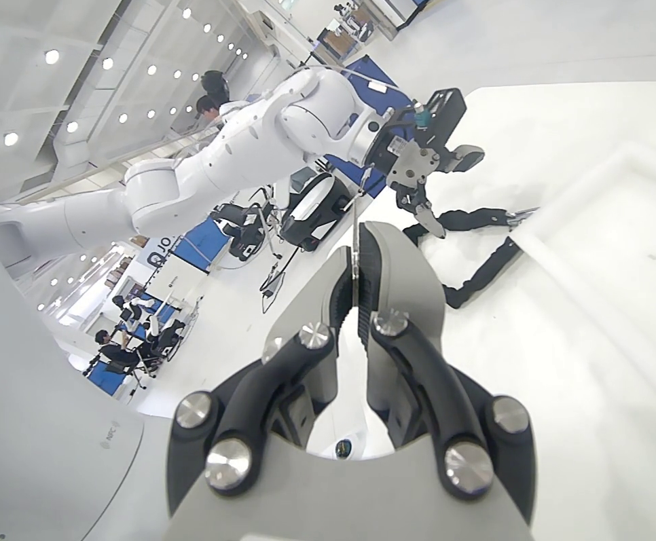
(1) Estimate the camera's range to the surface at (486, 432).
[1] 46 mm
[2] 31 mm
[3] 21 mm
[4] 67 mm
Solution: 4
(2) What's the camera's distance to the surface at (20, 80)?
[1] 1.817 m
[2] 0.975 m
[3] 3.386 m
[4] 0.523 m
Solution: 3
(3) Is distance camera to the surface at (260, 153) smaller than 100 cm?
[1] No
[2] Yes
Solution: 2
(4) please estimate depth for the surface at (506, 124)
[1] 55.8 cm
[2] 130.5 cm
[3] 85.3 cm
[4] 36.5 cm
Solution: 1
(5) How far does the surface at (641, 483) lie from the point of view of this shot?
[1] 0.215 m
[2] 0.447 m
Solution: 1
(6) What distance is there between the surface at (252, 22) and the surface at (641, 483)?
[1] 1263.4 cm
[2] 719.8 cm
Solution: 2
